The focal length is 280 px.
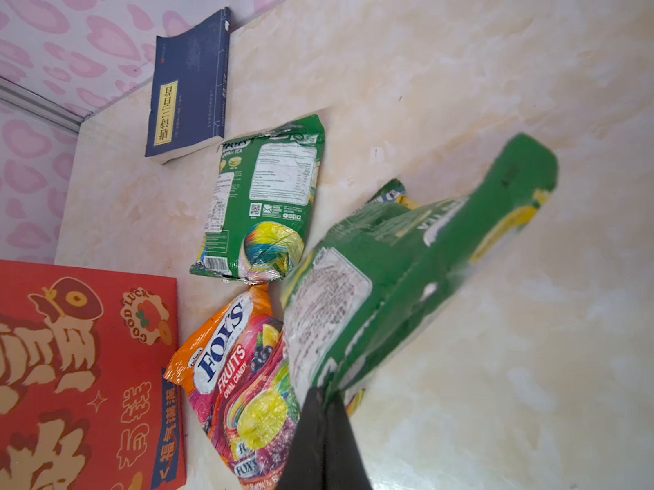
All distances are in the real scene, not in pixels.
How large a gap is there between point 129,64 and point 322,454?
24.99 inches

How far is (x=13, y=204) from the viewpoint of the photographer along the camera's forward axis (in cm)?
53.6

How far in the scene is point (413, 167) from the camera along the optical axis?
0.224 m

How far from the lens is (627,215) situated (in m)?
0.162

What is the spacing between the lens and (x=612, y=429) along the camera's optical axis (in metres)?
0.150

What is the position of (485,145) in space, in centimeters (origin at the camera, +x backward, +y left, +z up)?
(-20.2, -11.5, 6.7)

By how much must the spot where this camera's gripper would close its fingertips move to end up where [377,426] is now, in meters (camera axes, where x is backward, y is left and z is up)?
(-0.109, -0.040, -0.075)

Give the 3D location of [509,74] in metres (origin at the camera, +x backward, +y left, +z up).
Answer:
(-0.203, -0.132, 0.116)

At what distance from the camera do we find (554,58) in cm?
19.1

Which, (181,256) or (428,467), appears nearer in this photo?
(428,467)

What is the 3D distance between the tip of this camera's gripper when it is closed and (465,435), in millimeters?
141

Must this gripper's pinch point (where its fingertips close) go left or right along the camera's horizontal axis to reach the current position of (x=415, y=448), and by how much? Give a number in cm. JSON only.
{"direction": "right", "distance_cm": 6.4}

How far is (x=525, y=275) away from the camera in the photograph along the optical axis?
179mm

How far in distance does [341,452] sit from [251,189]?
0.229 meters

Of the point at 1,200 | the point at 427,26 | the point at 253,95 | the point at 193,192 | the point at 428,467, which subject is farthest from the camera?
the point at 1,200

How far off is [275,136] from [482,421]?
27.3 cm

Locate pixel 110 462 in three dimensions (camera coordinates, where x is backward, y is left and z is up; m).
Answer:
(-0.210, 0.170, -0.159)

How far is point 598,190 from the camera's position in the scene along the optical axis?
16.9cm

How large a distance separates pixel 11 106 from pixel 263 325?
73.3 centimetres

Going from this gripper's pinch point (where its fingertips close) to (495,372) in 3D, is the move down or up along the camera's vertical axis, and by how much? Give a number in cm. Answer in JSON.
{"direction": "down", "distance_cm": 2.5}

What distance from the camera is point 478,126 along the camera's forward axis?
0.676 ft

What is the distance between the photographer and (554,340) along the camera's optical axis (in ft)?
0.548

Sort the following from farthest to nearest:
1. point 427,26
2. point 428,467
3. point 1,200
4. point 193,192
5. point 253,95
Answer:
point 1,200, point 193,192, point 253,95, point 427,26, point 428,467

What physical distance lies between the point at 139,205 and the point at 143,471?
12.61 inches

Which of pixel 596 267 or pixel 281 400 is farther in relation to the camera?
pixel 281 400

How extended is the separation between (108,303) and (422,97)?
323 millimetres

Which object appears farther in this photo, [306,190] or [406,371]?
[306,190]
